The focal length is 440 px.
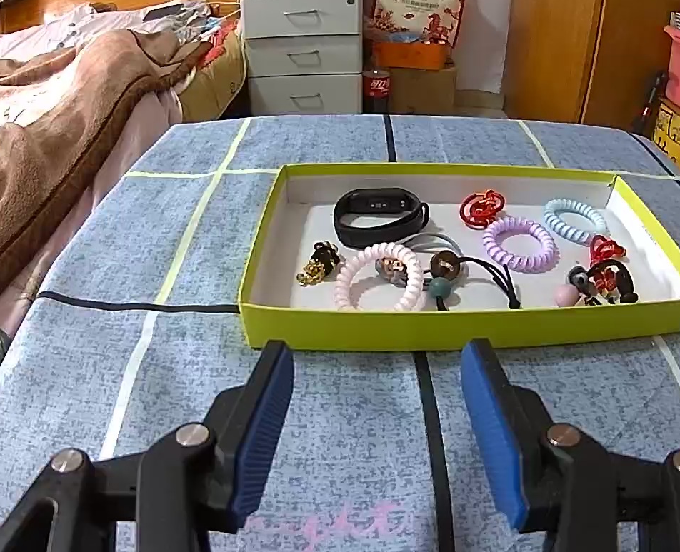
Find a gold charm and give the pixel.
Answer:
[319, 264]

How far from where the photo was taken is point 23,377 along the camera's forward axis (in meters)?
0.208

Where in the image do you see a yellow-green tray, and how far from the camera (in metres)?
(453, 325), 0.213 metres

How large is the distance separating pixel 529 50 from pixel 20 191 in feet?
5.068

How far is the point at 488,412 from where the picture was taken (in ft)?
0.300

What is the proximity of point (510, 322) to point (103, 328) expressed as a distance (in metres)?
0.235

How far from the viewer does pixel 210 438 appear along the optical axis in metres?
0.077

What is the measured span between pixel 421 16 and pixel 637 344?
1584 millimetres

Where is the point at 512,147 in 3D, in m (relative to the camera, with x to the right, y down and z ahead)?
(0.173, -0.128, 0.404)

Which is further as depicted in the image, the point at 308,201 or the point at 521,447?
the point at 308,201

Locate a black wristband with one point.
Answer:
[380, 214]

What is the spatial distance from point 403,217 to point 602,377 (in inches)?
6.40

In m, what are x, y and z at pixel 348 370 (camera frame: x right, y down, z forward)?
(0.004, 0.049, 0.224)

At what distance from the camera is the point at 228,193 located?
0.353 meters

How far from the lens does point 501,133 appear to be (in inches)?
16.79

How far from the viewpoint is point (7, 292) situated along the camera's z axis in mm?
435

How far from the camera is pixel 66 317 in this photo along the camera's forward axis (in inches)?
9.65

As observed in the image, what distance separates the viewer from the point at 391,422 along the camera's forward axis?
0.199 meters

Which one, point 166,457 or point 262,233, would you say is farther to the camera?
point 262,233

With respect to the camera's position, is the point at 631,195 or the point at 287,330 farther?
the point at 631,195
